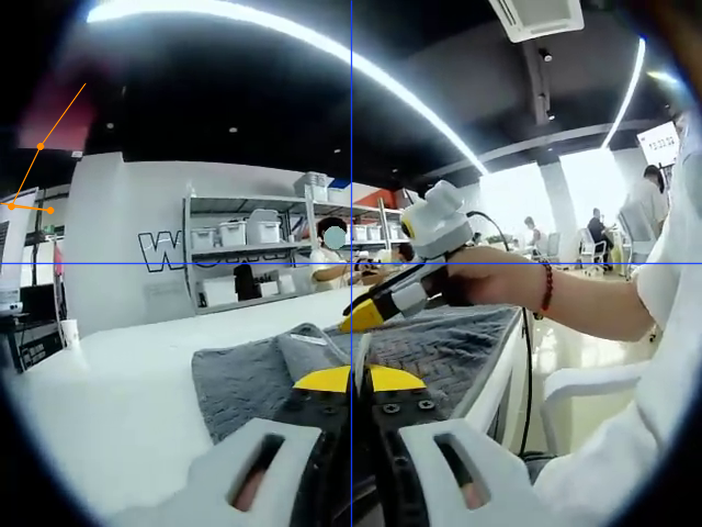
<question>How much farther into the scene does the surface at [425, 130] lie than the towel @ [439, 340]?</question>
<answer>2.94 m</answer>
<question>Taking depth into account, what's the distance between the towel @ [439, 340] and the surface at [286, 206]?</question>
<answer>2.95 m</answer>
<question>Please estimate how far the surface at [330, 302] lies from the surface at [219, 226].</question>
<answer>1.76 m</answer>
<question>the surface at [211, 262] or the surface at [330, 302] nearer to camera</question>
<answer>The surface at [330, 302]</answer>
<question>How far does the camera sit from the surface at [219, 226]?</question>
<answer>2.03 m</answer>
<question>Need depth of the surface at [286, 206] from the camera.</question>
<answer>2.92 m</answer>
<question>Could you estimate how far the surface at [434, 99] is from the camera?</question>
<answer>2.53 m</answer>
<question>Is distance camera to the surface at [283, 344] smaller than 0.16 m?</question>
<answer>No</answer>
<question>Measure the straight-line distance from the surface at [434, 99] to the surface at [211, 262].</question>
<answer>3.68 m</answer>
